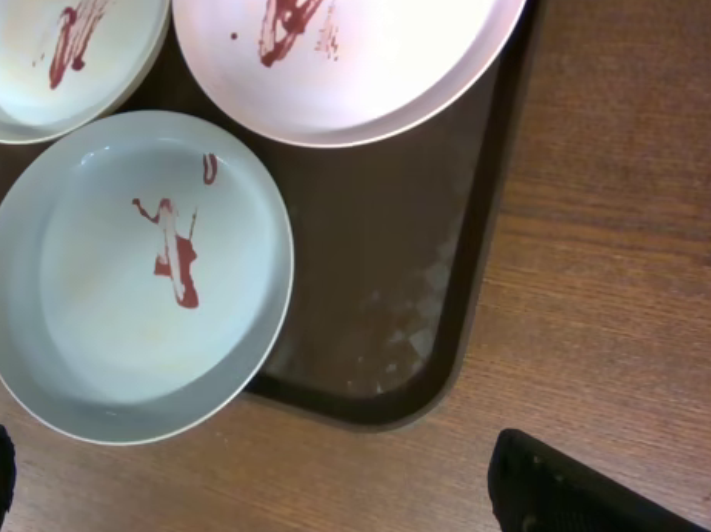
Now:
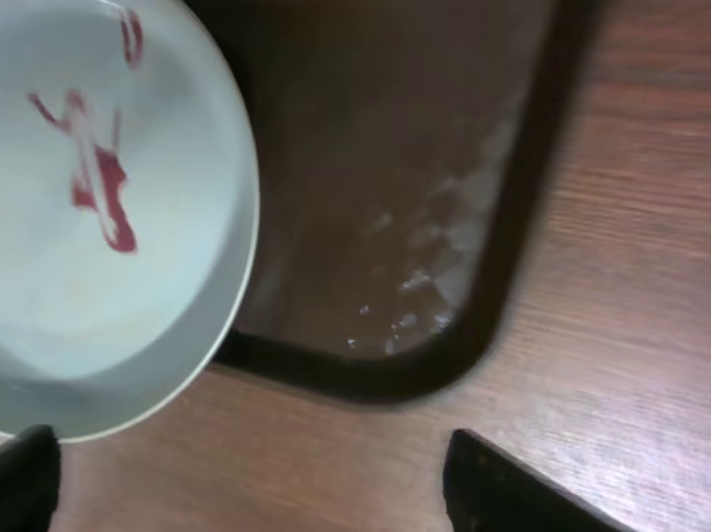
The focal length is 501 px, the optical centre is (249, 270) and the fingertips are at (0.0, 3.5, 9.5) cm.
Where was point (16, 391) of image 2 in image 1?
[86, 411]
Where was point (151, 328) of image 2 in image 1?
[201, 366]
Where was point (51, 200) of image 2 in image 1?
[136, 270]
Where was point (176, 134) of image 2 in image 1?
[234, 231]
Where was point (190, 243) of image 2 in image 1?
[238, 303]
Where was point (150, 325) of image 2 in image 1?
[200, 364]
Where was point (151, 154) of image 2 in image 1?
[216, 243]
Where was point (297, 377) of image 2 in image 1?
[309, 412]
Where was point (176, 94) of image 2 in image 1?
[236, 206]
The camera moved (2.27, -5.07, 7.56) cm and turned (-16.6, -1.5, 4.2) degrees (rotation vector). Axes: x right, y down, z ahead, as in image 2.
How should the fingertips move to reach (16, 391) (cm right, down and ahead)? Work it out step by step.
Same point in image 1: (86, 411)
Lens distortion: small
Without the rotation = (86, 411) rotated by (16.6, 1.5, -4.2) degrees = (112, 272)
Disparity in y = 272 − 391 = -119 px
Pixels from centre = 272 − 270 = 2 px
Depth = (focal length × move down − pixels from centre × move ahead) ÷ disparity = (501 × (-5.07) − 2 × 7.56) ÷ (-119) = (-2540.07 − 15.12) ÷ (-119) = -2555.19 ÷ (-119) = 21.5 cm
Right of the camera = (x − centre x) × depth ÷ focal length = (16 − 249) × 21.5 ÷ 501 = -10.0 cm
Down from the camera = (y − centre y) × depth ÷ focal length = (391 − 270) × 21.5 ÷ 501 = 5.2 cm
Offset = (right, down, depth) − fingertips = (-10.0, 5.2, 21.5) − (0.0, 3.5, 9.5) = (-10.0, 1.7, 12.0) cm
Would the fingertips close on that exact spot? no
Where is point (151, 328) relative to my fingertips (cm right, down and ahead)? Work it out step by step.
Same point in image 1: (201, 366)
Lens distortion: small
Without the rotation = (201, 366) rotated by (16.6, 1.5, -4.2) degrees = (217, 222)
Disparity in y = 222 − 328 = -106 px
Pixels from centre = 222 − 270 = -48 px
Depth = (focal length × move down − pixels from centre × move ahead) ÷ disparity = (501 × (-5.07) − (-48) × 7.56) ÷ (-106) = (-2540.07 − (-362.88)) ÷ (-106) = -2177.19 ÷ (-106) = 20.5 cm
Right of the camera = (x − centre x) × depth ÷ focal length = (151 − 249) × 20.5 ÷ 501 = -4.0 cm
Down from the camera = (y − centre y) × depth ÷ focal length = (328 − 270) × 20.5 ÷ 501 = 2.4 cm
Offset = (right, down, depth) − fingertips = (-4.0, 2.4, 20.5) − (0.0, 3.5, 9.5) = (-4.0, -1.1, 11.0) cm
Would the fingertips close on that exact spot? no
